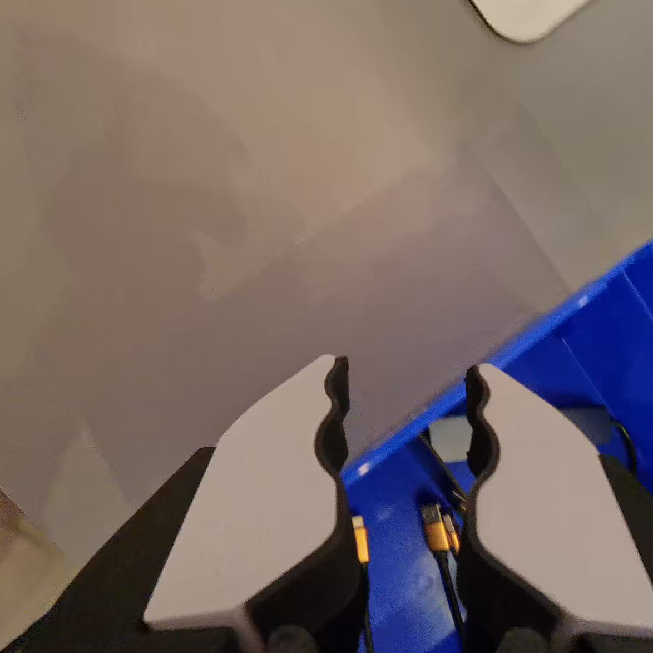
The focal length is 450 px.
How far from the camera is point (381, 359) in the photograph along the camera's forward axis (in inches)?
11.31

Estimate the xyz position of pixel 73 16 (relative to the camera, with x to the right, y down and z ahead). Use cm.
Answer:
(-13.5, -16.7, 31.6)

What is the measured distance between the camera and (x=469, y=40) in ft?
1.058

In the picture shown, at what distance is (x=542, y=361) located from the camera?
11.26 inches

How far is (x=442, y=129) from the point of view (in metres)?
0.313

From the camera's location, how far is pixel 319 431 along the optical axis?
0.312 feet

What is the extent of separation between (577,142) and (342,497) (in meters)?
0.334

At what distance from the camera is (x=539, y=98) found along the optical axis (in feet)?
1.043

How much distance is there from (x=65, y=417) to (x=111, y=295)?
0.074 metres

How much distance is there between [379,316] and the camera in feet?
0.958

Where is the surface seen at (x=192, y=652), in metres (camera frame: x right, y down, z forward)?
(-0.017, 0.042, 0.055)

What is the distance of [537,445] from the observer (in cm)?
8.4

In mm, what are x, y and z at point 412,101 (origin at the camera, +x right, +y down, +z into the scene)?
(61, -142, 315)

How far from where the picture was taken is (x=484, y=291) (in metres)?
0.296
